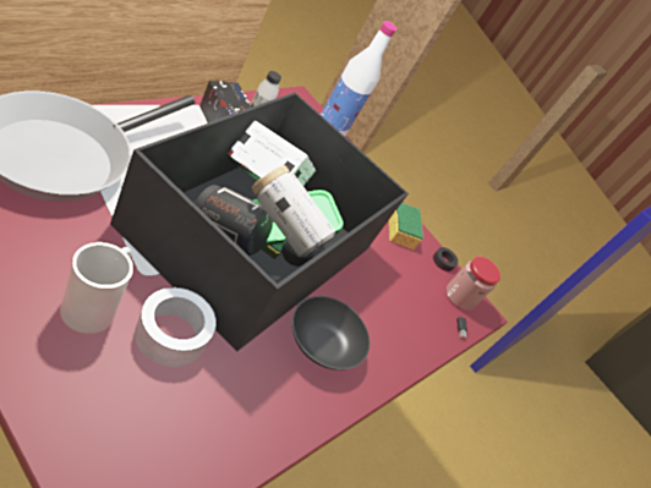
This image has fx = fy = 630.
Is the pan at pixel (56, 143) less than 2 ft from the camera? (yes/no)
no

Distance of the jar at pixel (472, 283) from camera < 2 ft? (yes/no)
no

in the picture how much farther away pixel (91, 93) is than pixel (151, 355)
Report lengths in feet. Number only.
1.9

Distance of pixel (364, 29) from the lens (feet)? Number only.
8.6

